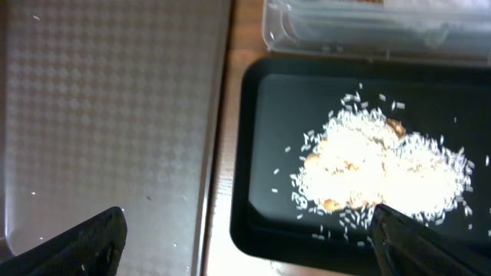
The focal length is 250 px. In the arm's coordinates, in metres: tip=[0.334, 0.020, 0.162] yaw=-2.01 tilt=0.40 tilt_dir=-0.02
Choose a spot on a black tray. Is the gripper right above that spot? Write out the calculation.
Black tray: pixel (294, 87)
Where the gripper would land: (271, 160)
Gap right in the picture ≈ 0.022 m
Gap up in the picture ≈ 0.075 m
Picture right, in the arm's axes = (cos(yaw), sin(yaw)) = (cos(-2.01), sin(-2.01)) = (-0.425, -0.905)
Picture up, in the arm's axes = (-sin(yaw), cos(yaw)) = (0.905, -0.425)
Move = gap right · picture right + gap up · picture up = 0.022 · (-0.425, -0.905) + 0.075 · (0.905, -0.425) = (0.059, -0.052) m
Goal = tip + move = (0.334, 0.020) + (0.059, -0.052) = (0.393, -0.032) m
Distance to move = √(0.059² + (-0.052)²) = 0.079 m
Lined up (within 0.02 m)? 0.079 ≥ 0.02, so no
